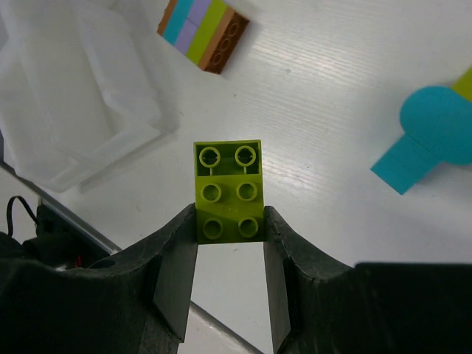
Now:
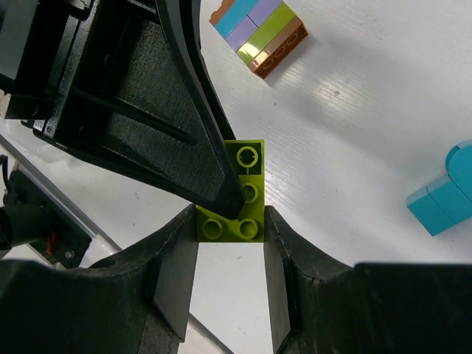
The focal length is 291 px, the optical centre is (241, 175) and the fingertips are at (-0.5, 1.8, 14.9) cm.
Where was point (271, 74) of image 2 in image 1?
[225, 67]
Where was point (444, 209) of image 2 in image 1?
[405, 164]
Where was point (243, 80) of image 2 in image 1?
[199, 79]
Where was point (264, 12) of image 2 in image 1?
[200, 10]
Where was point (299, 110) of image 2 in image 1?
[258, 96]
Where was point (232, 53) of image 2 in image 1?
[182, 57]
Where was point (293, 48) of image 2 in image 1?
[239, 37]
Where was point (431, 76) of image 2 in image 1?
[370, 33]
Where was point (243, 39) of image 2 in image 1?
[188, 41]
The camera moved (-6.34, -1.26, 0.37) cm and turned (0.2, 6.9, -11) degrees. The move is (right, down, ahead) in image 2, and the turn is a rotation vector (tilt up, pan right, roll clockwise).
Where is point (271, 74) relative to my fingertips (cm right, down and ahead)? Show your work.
In image 1: (225, 67)
Lens distortion: small
Corrected for the turn = (225, 67) rotated by (-0.2, -6.9, 11) degrees = (211, 63)
Shift in x = 211 - 271 = -60 px
Pixels from centre = 211 - 241 = -30 px
Depth = (focal length * move right - pixels from centre * move ahead) / shift = (291 * (-6.34) - (-30) * 0.37) / (-60) = (-1844.94 - (-11.1)) / (-60) = -1833.84 / (-60) = 30.6 cm
Right of the camera = (x - centre x) * depth / focal length = (271 - 241) * 30.6 / 291 = 3.2 cm
Down from the camera = (y - centre y) * depth / focal length = (74 - 175) * 30.6 / 291 = -10.6 cm
Offset = (right, down, depth) - fingertips = (3.2, -10.6, 30.6) - (-0.5, 1.8, 14.9) = (3.7, -12.4, 15.7) cm
Between the fingers? no
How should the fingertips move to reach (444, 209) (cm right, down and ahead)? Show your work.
In image 1: (405, 164)
Lens distortion: small
Corrected for the turn = (405, 164) rotated by (-0.2, -6.9, 11) degrees = (361, 192)
Shift in x = 361 - 444 = -83 px
Pixels from centre = 361 - 241 = 120 px
Depth = (focal length * move right - pixels from centre * move ahead) / shift = (291 * (-6.34) - 120 * 0.37) / (-83) = (-1844.94 - 44.4) / (-83) = -1889.34 / (-83) = 22.8 cm
Right of the camera ~ 16.2 cm
Down from the camera ~ 2.7 cm
Offset = (right, down, depth) - fingertips = (16.2, 2.7, 22.8) - (-0.5, 1.8, 14.9) = (16.7, 0.9, 7.9) cm
Between the fingers? no
